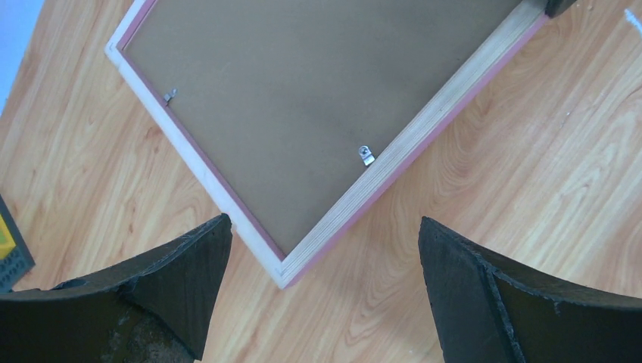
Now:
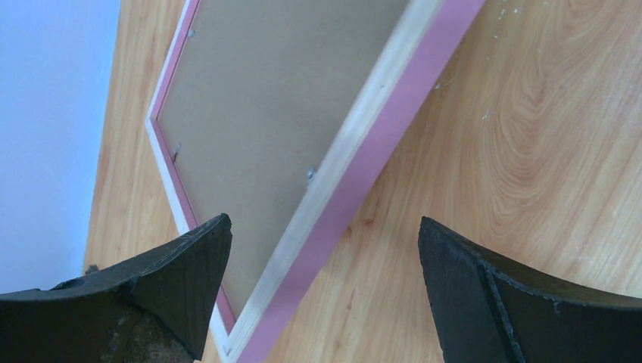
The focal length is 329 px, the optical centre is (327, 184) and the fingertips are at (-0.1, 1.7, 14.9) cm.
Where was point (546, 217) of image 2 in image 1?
[471, 202]
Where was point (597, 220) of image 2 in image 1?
[504, 210]
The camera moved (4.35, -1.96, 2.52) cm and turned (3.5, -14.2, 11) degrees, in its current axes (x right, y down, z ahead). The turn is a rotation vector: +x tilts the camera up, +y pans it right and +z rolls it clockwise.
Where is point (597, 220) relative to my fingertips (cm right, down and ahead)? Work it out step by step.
In image 1: (504, 210)
Lens distortion: small
With the camera's turn undone = (504, 210) rotated by (-3.5, 14.2, -11) degrees = (633, 187)
Shift in x = 633 - 597 = 36 px
Pixels from centre = 633 - 327 = 306 px
Depth = (focal length * move right - pixels from centre * move ahead) / shift = (329 * 4.35 - 306 * 2.52) / 36 = (1431.15 - 771.12) / 36 = 660.03 / 36 = 18.3 cm
Right of the camera ~ 15.3 cm
Down from the camera ~ 2.0 cm
From the fingertips = (right, down, depth) - fingertips = (15.3, 2.0, 18.3) - (-0.1, 1.7, 14.9) = (15.4, 0.3, 3.4) cm
Would closing now pinch that exact spot? no
